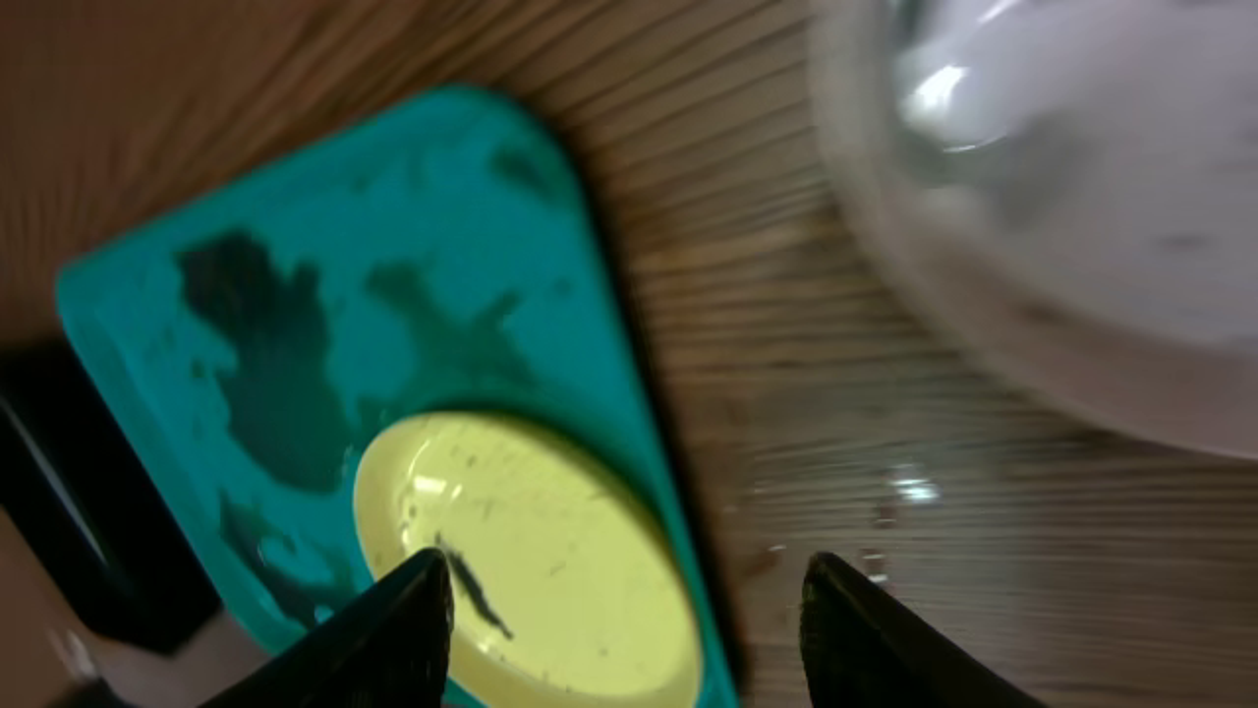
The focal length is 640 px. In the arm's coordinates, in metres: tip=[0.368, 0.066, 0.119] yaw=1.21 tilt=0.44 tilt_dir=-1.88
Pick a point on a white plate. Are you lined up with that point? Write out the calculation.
White plate: at (1164, 390)
Spot straight below the gripper: (802, 303)
Offset right in the picture: about 0.093 m
Offset up in the picture: about -0.005 m
Picture right, in the arm's axes = (cos(yaw), sin(yaw)) = (cos(1.21), sin(1.21)) = (0.353, 0.936)
Picture up, in the arm's axes = (-sin(yaw), cos(yaw)) = (-0.936, 0.353)
Move = offset right * picture right + offset up * picture up = 0.093 * (0.353, 0.936) + (-0.005) * (-0.936, 0.353) = (0.038, 0.085) m
Target = tip + move = (0.368, 0.066) + (0.038, 0.085) = (0.406, 0.151) m
Distance to move = sqrt(0.038^2 + 0.085^2) = 0.093 m
Lined up (within 0.02 m)? 0.093 >= 0.02, so no
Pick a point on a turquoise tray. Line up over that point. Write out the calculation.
Turquoise tray: at (400, 244)
Spot straight below the gripper: (802, 303)
Offset right in the picture: about -0.167 m
Offset up in the picture: about -0.003 m
Picture right, in the arm's axes = (cos(yaw), sin(yaw)) = (cos(1.21), sin(1.21)) = (0.353, 0.936)
Picture up, in the arm's axes = (-sin(yaw), cos(yaw)) = (-0.936, 0.353)
Move = offset right * picture right + offset up * picture up = -0.167 * (0.353, 0.936) + (-0.003) * (-0.936, 0.353) = (-0.056, -0.157) m
Target = tip + move = (0.368, 0.066) + (-0.056, -0.157) = (0.312, -0.091) m
Distance to move = sqrt((-0.056)^2 + (-0.157)^2) = 0.167 m
Lined up before moving (within 0.02 m)? 0.167 >= 0.02, so no
